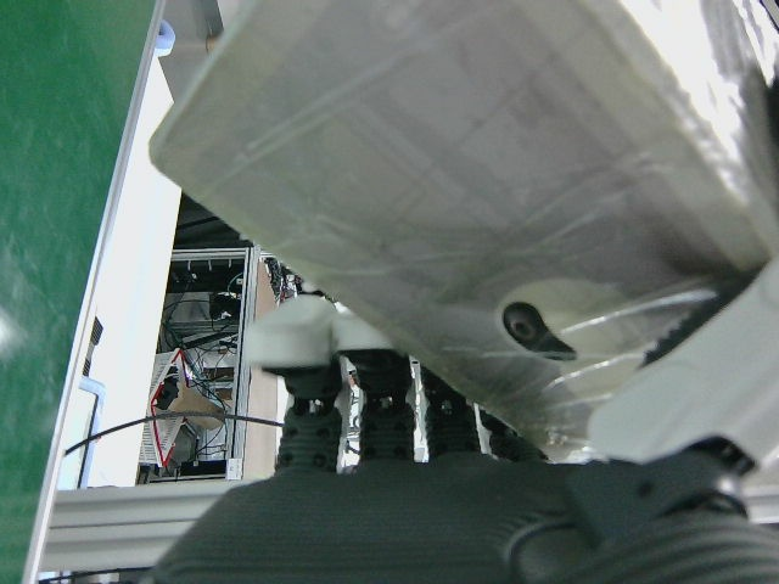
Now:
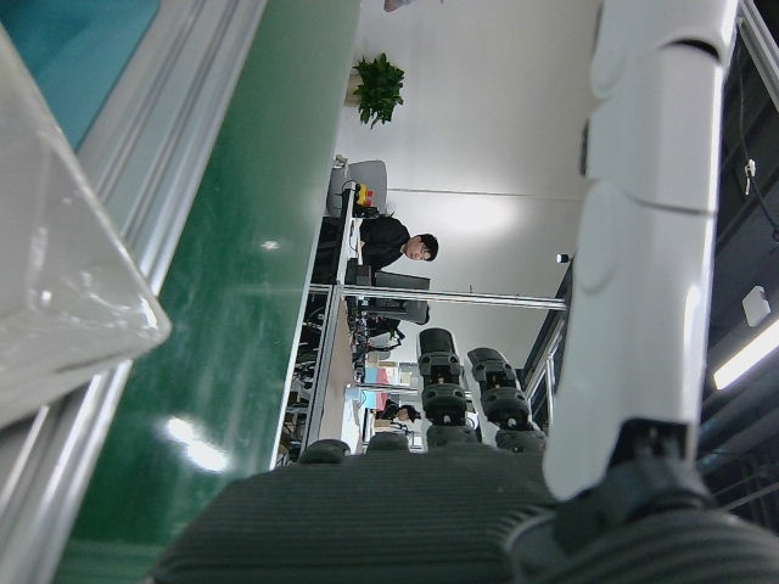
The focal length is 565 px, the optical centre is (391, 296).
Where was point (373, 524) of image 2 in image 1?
on the gripper
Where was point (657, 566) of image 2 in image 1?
on the gripper
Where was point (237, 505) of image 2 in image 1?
on the gripper
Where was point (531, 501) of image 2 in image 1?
on the gripper
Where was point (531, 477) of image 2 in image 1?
on the gripper
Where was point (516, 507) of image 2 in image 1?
on the gripper
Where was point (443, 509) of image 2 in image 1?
on the gripper
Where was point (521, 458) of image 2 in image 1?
on the gripper
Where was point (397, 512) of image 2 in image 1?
on the gripper
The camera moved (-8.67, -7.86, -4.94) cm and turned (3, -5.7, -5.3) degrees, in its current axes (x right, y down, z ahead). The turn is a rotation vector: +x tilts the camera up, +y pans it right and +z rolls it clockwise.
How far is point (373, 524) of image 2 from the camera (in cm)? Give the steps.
Match in image 1: it moves with the camera, so can't triangulate
Depth ≈ 10.3 cm
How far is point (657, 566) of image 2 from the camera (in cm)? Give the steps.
Match in image 1: it moves with the camera, so can't triangulate
Depth ≈ 8.4 cm
